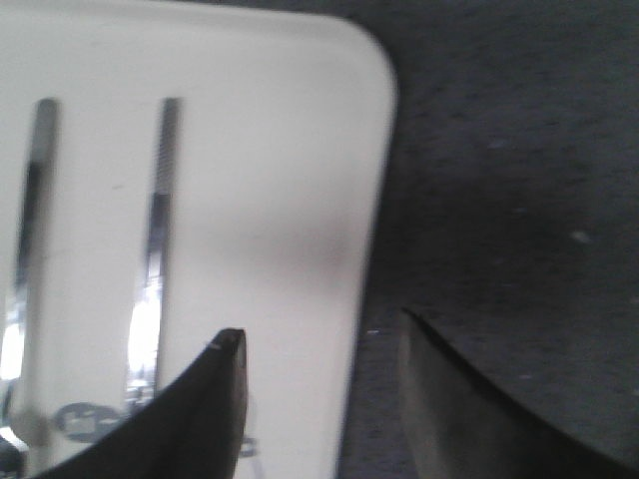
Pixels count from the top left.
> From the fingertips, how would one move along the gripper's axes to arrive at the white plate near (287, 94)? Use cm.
left: 1.7 centimeters / up: 5.0 centimeters / forward: 12.0 centimeters
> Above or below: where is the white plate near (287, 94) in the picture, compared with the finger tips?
above
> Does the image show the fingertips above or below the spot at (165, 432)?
above
